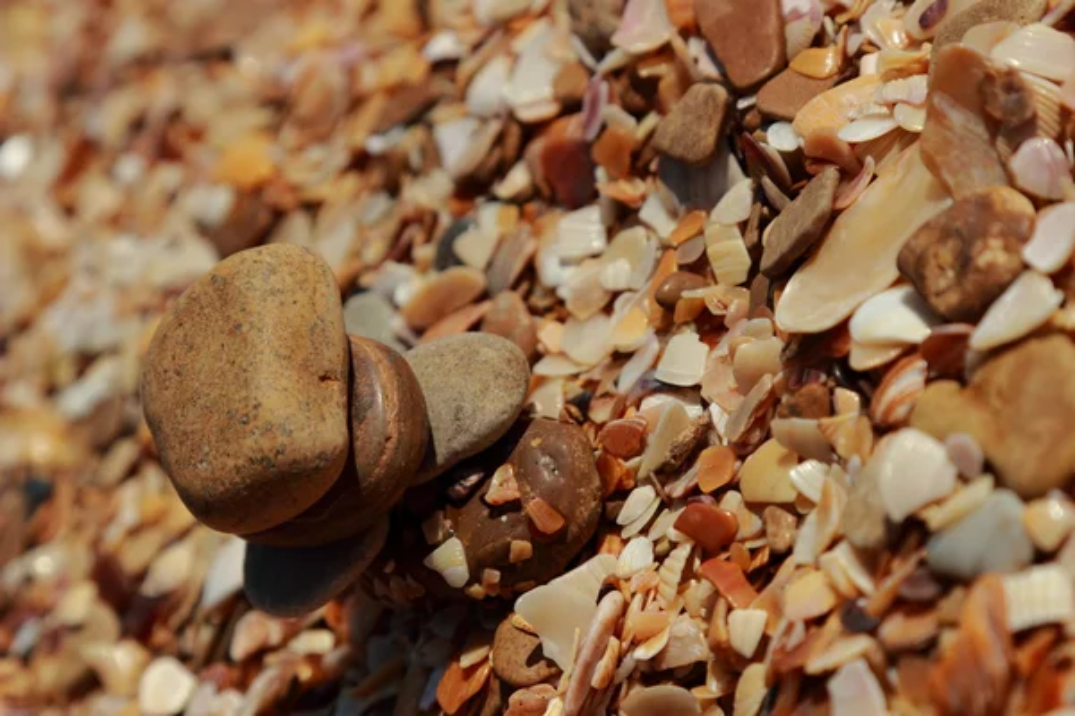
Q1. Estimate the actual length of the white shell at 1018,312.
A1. 1.3 cm

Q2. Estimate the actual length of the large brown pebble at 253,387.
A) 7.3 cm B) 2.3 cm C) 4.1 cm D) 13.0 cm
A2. C) 4.1 cm

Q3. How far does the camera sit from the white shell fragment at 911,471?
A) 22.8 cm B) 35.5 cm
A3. A) 22.8 cm

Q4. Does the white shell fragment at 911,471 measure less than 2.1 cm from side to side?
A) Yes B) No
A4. A) Yes

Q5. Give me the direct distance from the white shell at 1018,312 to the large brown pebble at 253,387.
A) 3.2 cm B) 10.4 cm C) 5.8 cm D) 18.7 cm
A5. B) 10.4 cm

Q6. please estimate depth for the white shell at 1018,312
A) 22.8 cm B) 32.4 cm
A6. A) 22.8 cm

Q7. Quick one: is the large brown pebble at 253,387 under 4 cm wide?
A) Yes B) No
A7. A) Yes

